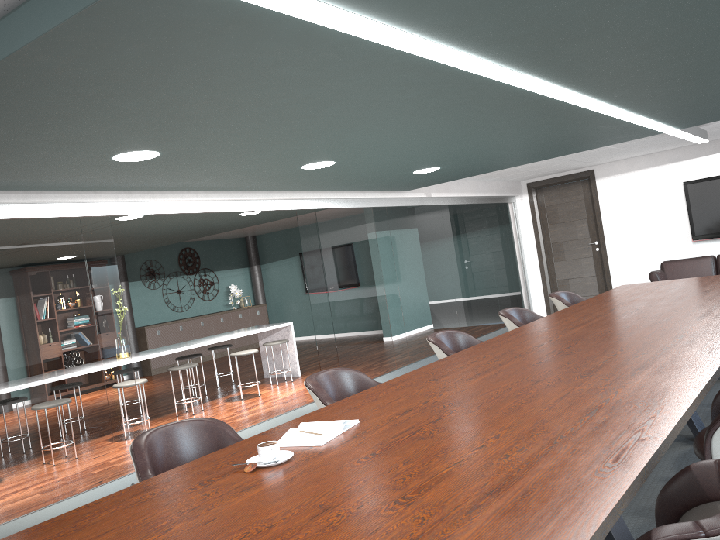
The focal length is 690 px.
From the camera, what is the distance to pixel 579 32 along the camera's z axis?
273 cm

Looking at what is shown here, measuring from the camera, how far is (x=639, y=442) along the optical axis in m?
1.74

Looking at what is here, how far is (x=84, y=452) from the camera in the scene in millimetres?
4423

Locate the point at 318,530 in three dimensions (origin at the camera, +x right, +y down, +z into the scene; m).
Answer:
(-0.09, 0.56, 1.47)

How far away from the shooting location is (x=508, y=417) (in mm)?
2185

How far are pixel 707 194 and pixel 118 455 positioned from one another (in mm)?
8041

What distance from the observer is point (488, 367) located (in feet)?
10.4

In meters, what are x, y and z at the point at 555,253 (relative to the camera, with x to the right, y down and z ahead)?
(2.99, -0.25, 10.61)

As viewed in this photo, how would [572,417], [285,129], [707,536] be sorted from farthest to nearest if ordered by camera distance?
[285,129] > [572,417] > [707,536]

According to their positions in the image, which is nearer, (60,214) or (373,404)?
(373,404)

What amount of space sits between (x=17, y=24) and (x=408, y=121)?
2.33 meters

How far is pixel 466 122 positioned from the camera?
4.23 metres

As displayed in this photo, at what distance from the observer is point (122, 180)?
14.3 feet

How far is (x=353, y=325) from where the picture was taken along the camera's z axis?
273 inches

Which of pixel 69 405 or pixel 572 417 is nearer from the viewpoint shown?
pixel 572 417

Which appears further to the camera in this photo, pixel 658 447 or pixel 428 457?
pixel 428 457

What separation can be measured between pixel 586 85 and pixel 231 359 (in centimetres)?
941

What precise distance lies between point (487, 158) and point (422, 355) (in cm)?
273

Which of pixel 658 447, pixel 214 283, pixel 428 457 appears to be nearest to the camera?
pixel 658 447

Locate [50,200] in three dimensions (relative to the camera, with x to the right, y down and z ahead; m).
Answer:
(-1.98, -0.45, 4.35)

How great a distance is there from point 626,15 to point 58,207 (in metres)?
3.56

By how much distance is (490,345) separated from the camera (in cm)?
384

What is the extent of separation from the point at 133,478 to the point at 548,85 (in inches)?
143
